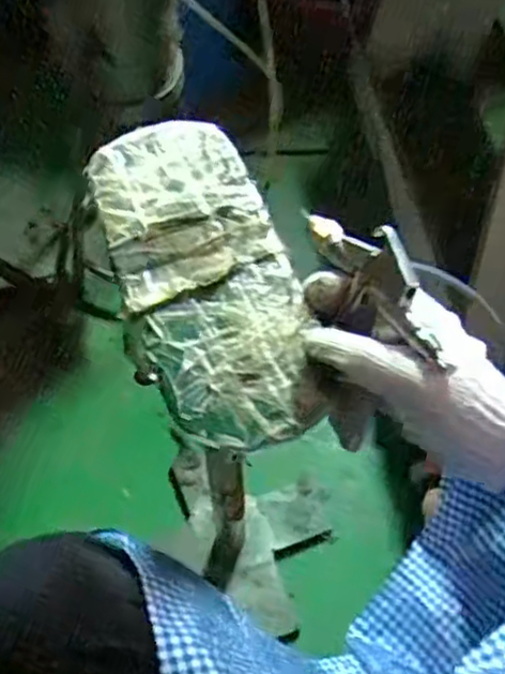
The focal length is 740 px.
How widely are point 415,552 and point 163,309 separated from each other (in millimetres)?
458

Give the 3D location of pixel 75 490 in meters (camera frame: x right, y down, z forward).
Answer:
(-0.252, 0.217, 1.056)

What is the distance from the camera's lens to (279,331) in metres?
0.43

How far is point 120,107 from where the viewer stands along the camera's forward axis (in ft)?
3.51

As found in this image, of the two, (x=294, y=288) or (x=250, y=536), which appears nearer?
(x=294, y=288)

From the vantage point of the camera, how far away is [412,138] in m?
1.41

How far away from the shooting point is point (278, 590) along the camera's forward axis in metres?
1.01

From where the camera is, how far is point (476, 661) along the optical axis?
525mm

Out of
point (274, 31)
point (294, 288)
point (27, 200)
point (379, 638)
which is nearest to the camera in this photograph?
point (294, 288)

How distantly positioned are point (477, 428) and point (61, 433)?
0.77 metres

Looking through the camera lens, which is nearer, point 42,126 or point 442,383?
point 442,383

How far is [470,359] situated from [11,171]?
1.10 meters

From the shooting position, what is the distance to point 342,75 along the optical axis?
1.22 meters

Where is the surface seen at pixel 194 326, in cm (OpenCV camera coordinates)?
(-3.4, -0.6, 43.7)

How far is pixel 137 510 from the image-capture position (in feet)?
3.47

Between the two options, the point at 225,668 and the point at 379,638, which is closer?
the point at 225,668

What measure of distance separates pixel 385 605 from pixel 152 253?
471 millimetres

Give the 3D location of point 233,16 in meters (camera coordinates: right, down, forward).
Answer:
(-0.030, -0.519, 1.178)

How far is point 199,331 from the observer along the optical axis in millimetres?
435

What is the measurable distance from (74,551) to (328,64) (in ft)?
3.06

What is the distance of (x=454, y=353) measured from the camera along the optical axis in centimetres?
39.8

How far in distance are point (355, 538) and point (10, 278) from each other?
0.63 metres

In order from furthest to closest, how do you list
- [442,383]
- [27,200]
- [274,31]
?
[27,200] → [274,31] → [442,383]
